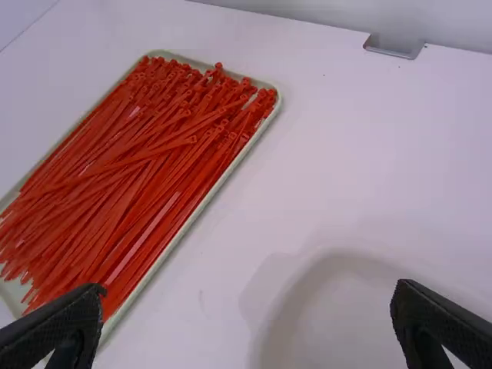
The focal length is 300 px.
Question: Is the gripper pointing at the dish near (345, 307) tightly enough, meaning within 2 inches? Yes or no?
Answer: No.

Question: How far is the dish near (345, 307) beyond where the jaws currently end, along the gripper axis? Reply in plain English.
Answer: 4.2 inches from the fingertips.

